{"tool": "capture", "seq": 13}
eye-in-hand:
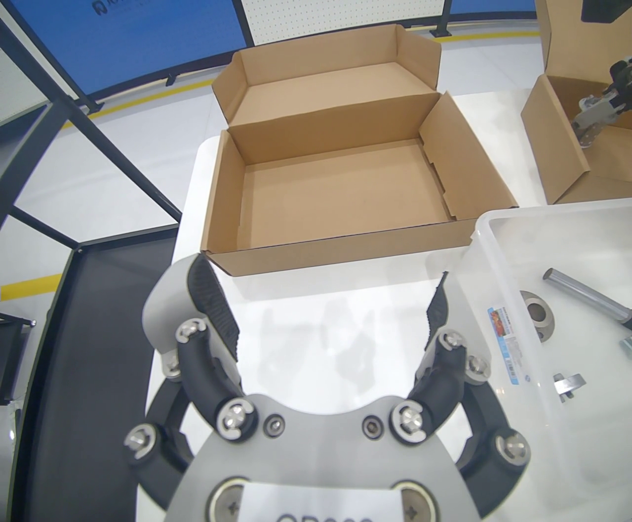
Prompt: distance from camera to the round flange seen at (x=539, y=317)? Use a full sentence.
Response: The estimated depth of the round flange seen at (x=539, y=317) from the camera is 0.224 m.

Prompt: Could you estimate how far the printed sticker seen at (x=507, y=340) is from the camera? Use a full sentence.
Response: In this image, the depth of the printed sticker seen at (x=507, y=340) is roughly 0.172 m.

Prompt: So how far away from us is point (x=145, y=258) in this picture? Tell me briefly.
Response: Measured from the camera, point (x=145, y=258) is 0.537 m away.

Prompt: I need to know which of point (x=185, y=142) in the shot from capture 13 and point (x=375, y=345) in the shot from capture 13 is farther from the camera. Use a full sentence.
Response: Of point (x=185, y=142) in the shot from capture 13 and point (x=375, y=345) in the shot from capture 13, the camera is farther from point (x=185, y=142) in the shot from capture 13.

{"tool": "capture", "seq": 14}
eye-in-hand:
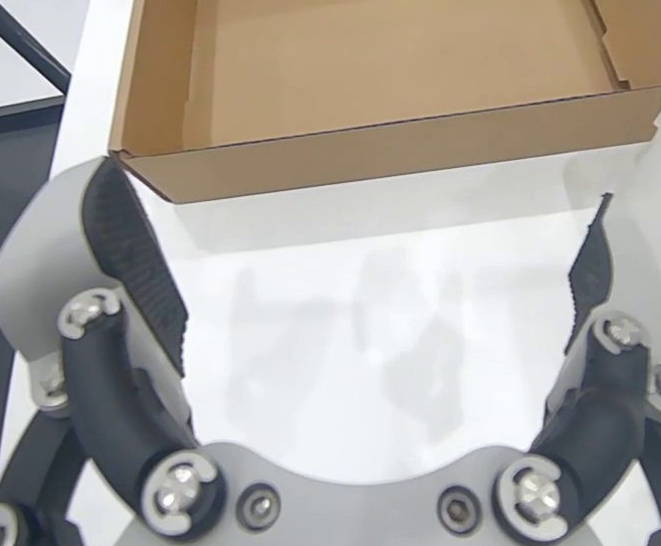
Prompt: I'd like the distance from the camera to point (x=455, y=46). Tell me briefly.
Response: Point (x=455, y=46) appears at a camera distance of 0.306 m.

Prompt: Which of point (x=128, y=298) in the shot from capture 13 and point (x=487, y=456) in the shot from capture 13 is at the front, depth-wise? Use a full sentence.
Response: From the camera's viewpoint, the closer of point (x=128, y=298) in the shot from capture 13 and point (x=487, y=456) in the shot from capture 13 is point (x=487, y=456) in the shot from capture 13.

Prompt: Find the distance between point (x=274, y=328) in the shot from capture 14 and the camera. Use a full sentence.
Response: From the look of it, point (x=274, y=328) in the shot from capture 14 is 0.274 m from the camera.

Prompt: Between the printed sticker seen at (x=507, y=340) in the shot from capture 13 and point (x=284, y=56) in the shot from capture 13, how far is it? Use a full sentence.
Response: The printed sticker seen at (x=507, y=340) in the shot from capture 13 lies at a distance from point (x=284, y=56) in the shot from capture 13 of about 0.549 m.

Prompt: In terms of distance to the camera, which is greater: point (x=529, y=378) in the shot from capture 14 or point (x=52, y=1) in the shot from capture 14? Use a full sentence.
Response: Out of point (x=529, y=378) in the shot from capture 14 and point (x=52, y=1) in the shot from capture 14, the one further from the camera is point (x=52, y=1) in the shot from capture 14.

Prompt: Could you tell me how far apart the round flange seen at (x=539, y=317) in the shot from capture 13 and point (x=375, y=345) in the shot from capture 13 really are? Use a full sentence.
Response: distance from the round flange seen at (x=539, y=317) in the shot from capture 13 to point (x=375, y=345) in the shot from capture 13 is roughly 0.166 m

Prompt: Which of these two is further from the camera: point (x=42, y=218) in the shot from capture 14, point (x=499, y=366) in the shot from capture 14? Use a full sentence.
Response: Out of point (x=42, y=218) in the shot from capture 14 and point (x=499, y=366) in the shot from capture 14, the one further from the camera is point (x=499, y=366) in the shot from capture 14.

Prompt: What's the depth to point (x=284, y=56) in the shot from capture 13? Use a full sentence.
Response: The range from the camera to point (x=284, y=56) in the shot from capture 13 is 0.425 m.

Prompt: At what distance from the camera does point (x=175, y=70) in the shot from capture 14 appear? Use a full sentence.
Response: From where the picture was taken, point (x=175, y=70) in the shot from capture 14 is about 0.300 m away.

